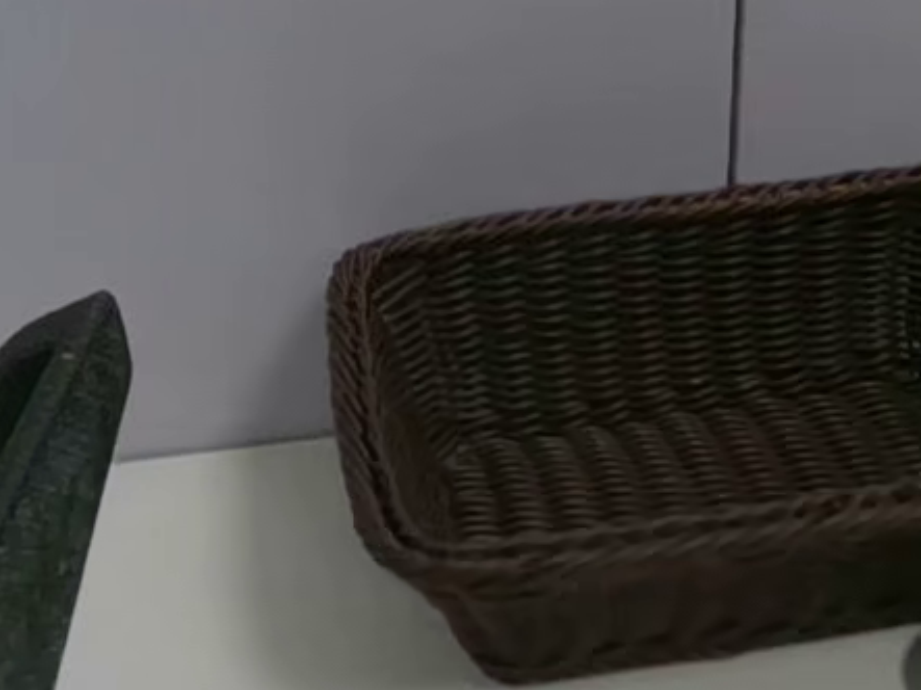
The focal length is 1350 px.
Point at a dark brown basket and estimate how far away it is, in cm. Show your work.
Position in the image: (737, 422)
Edge pixels: (713, 191), (773, 642)
Apparent size = sqrt((773 - 713)^2 + (642 - 191)^2) = 455 px
Actual size: about 18.7 cm
Distance = focal length * actual size / apparent size = 1350 * 18.7 / 455 = 55.5 cm
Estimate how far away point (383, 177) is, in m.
0.55
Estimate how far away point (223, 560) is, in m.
0.56
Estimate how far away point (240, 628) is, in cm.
53.0
